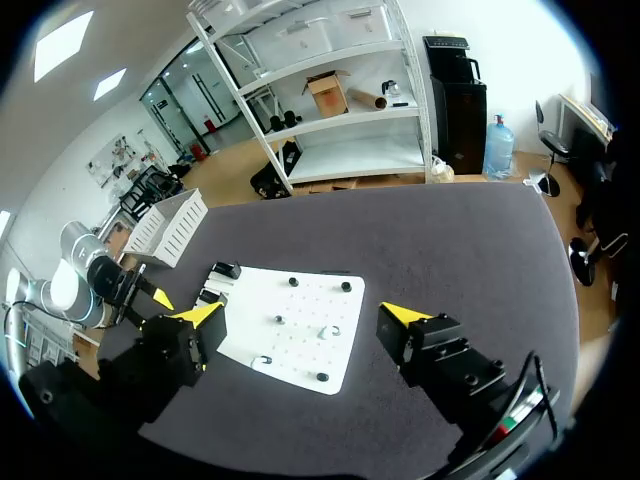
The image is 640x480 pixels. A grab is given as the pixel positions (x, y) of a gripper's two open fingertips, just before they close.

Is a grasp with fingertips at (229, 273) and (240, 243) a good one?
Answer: No

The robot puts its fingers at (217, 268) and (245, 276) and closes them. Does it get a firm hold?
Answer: Yes

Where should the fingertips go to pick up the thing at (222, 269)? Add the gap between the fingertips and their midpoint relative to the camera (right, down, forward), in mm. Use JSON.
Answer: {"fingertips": [[213, 276], [248, 271]], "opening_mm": 87, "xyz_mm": [-142, 75, 363]}

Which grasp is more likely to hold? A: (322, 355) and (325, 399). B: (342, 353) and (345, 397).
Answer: A

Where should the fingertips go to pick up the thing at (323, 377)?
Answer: [[319, 389], [329, 365]]

